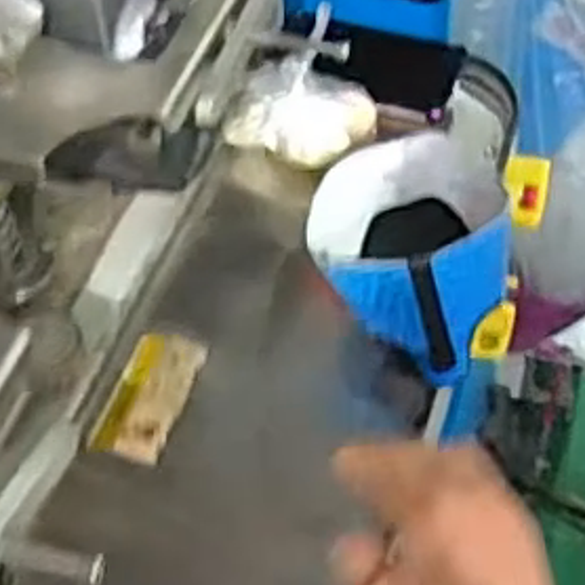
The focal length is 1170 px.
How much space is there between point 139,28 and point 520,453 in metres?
1.059

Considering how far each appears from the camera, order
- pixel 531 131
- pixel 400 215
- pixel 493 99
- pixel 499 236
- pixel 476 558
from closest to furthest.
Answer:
pixel 476 558 → pixel 499 236 → pixel 400 215 → pixel 493 99 → pixel 531 131

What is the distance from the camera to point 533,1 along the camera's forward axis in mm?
1174

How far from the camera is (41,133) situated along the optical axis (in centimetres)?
75.6

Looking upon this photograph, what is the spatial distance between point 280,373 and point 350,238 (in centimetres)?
11.2

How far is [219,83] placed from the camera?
74.8cm

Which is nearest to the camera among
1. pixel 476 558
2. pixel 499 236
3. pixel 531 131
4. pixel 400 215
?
pixel 476 558

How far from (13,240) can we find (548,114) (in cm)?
63.7

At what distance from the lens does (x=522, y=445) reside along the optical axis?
1685mm

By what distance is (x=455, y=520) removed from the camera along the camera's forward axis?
50.0cm

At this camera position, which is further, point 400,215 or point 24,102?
point 400,215

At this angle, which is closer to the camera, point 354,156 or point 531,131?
point 354,156

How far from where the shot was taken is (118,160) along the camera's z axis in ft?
2.804

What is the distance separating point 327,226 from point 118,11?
216 mm

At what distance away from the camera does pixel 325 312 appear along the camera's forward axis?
0.876 m

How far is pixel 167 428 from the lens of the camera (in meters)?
0.795

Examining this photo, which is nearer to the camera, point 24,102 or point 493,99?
point 24,102

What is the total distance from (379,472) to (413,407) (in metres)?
0.253

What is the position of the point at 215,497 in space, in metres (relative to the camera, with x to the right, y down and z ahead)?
(-0.054, 0.147, 0.869)

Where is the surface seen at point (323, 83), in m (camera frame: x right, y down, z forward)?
(0.024, -0.165, 0.916)

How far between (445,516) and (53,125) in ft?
1.301

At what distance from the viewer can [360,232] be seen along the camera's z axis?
881 mm

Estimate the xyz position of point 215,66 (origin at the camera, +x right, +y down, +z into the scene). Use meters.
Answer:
(-0.050, -0.147, 0.760)
